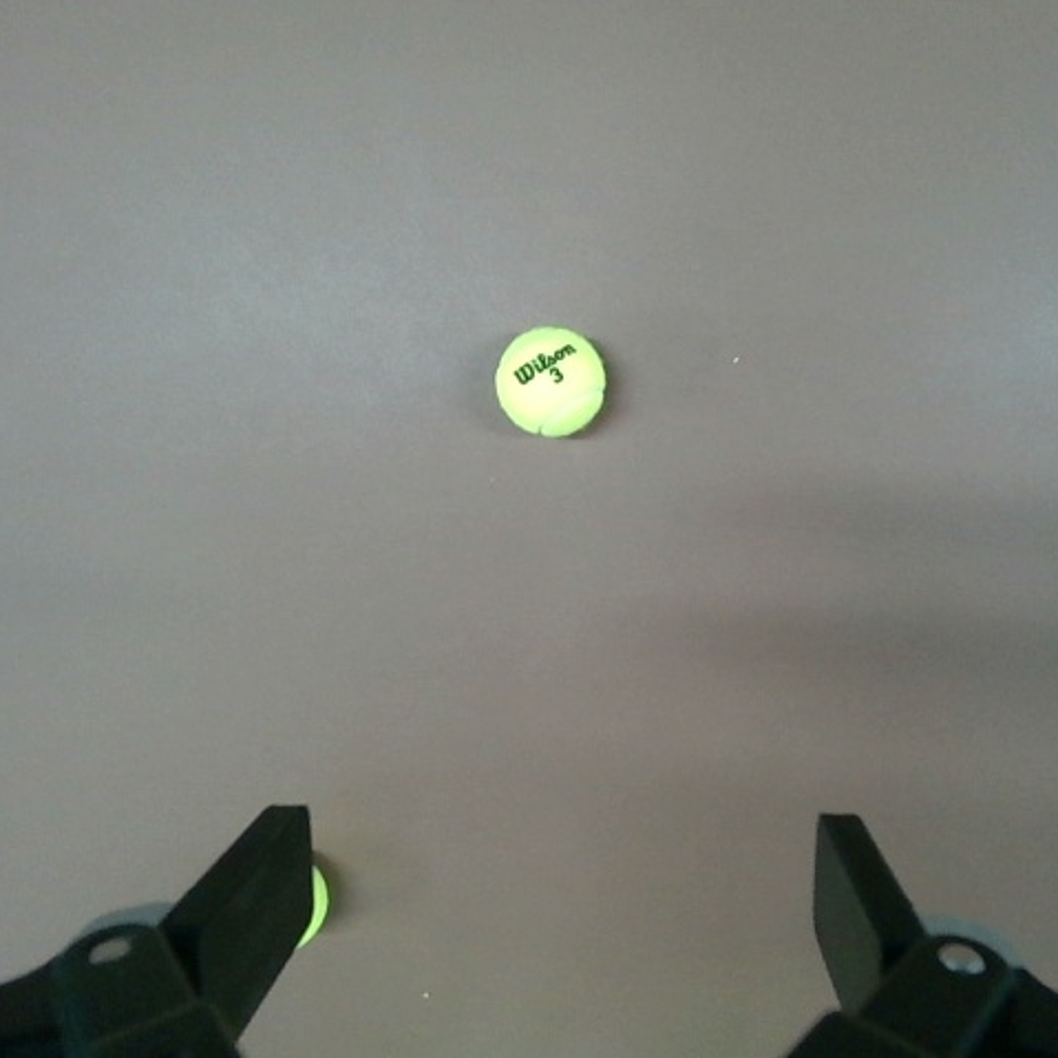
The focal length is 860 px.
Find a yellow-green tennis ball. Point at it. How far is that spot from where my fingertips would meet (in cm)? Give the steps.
Where the fingertips would meet: at (564, 861), depth: about 16.4 cm
Yellow-green tennis ball: at (551, 378), depth: about 51.7 cm
Forward = object depth - fingertip depth = 51.7 - 16.4 = 35.3 cm
Right of the fingertips: about -3.0 cm
Down from the fingertips: about -15.8 cm
Total distance = sqrt(forward^2 + right^2 + down^2) = sqrt(35.3^2 + (-3.0)^2 + (-15.8)^2) = 38.8 cm
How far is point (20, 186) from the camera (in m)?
0.564
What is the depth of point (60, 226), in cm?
56.8
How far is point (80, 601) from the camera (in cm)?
61.0
